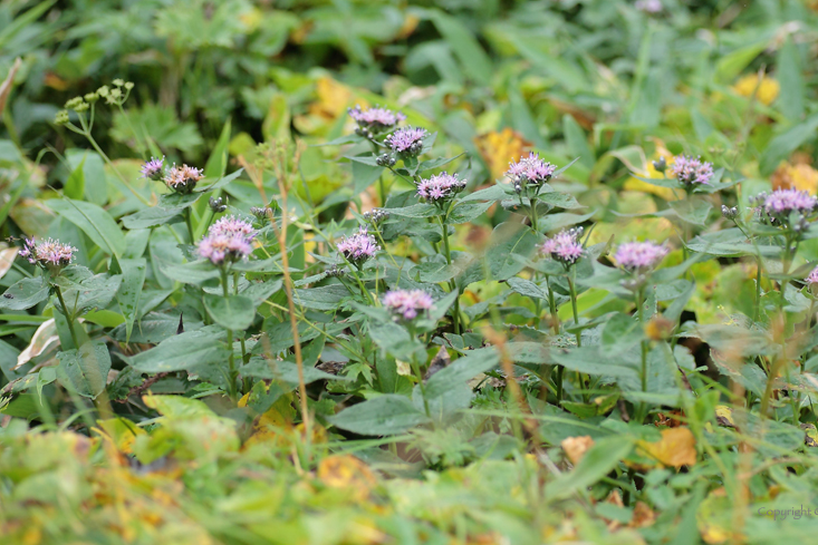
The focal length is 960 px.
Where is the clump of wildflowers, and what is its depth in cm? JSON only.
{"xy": [786, 206], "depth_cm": 67.8}
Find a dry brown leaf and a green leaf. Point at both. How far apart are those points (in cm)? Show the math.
Dry brown leaf: at (672, 447), depth ≈ 65.8 cm
Green leaf: at (379, 416), depth ≈ 66.4 cm
Difference in the image plane ≈ 20.1 cm
Depth difference = 66.4 - 65.8 = 0.6 cm
Straight-line distance = √(difference in the image plane² + depth difference²) = √(20.1² + 0.6²) = 20.1 cm
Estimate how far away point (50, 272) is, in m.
0.756
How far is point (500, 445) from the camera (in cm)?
67.1
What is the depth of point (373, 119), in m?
0.832
